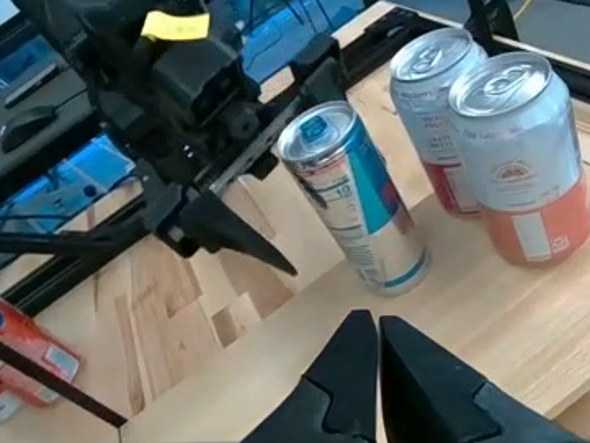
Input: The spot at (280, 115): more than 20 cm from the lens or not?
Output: Yes.
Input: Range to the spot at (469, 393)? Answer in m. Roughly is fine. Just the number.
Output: 0.07
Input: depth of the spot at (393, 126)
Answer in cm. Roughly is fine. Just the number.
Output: 61
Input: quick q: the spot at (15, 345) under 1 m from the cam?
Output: Yes.
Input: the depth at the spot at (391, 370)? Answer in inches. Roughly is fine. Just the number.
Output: 3
